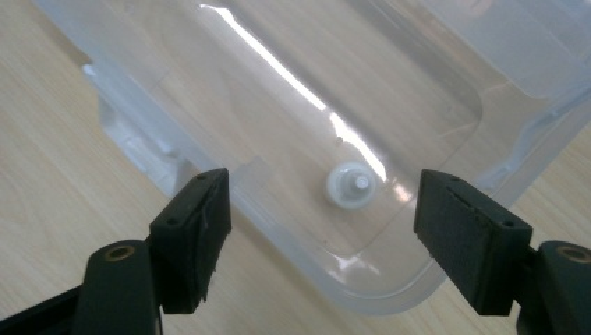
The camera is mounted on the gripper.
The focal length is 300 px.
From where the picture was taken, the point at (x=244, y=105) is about 9.7 in away.
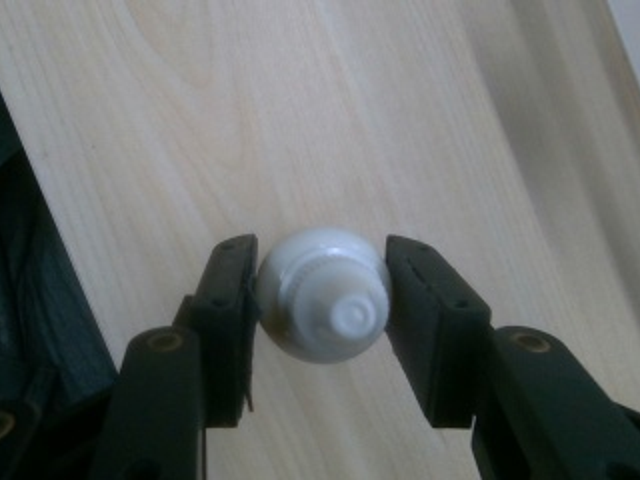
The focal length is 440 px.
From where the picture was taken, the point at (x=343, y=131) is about 6.0 in away.
